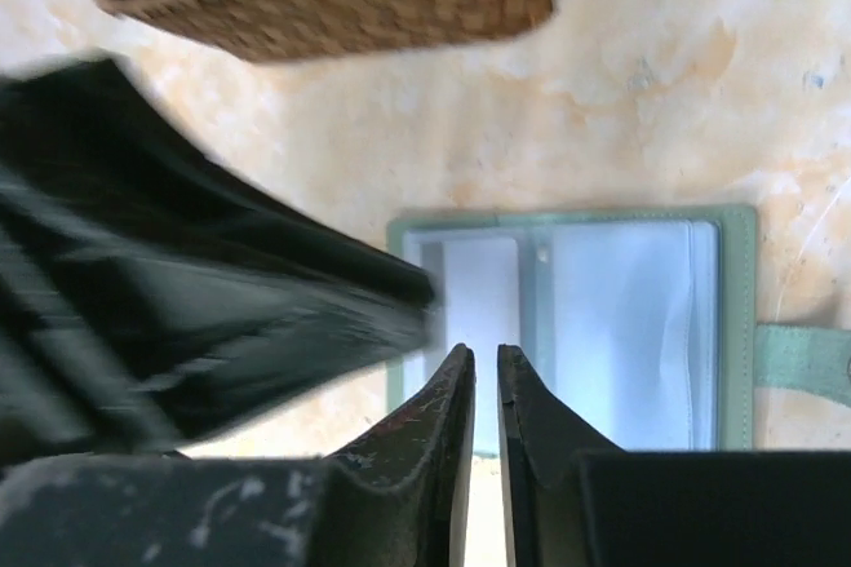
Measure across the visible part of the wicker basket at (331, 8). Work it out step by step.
Physical size: about 18.6 cm
Edge pixels: (109, 13), (552, 13)
Size in pixels = 552 - 109 = 443 px
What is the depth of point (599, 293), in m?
0.21
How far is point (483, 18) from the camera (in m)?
0.21
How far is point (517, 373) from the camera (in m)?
0.12
